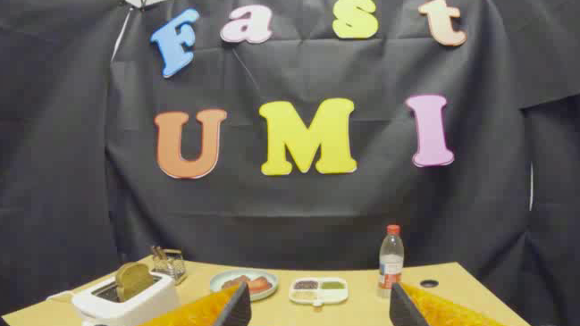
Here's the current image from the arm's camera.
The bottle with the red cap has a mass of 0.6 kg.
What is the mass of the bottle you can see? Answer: The bottle has a mass of 0.6 kg.
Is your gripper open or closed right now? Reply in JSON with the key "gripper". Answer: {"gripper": "open"}
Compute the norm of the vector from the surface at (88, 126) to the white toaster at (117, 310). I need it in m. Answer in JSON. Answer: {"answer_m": 1.060}
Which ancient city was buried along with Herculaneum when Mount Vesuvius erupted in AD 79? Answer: Pompeii
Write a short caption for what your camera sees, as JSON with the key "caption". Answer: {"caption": "A breakfast-style table setup in front of a black backdrop with colourful letters"}
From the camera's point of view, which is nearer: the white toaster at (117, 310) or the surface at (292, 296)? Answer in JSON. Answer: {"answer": "white toaster at (117, 310)"}
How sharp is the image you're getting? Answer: The image is a little soft and low in resolution, but the main objects are still easy to make out.
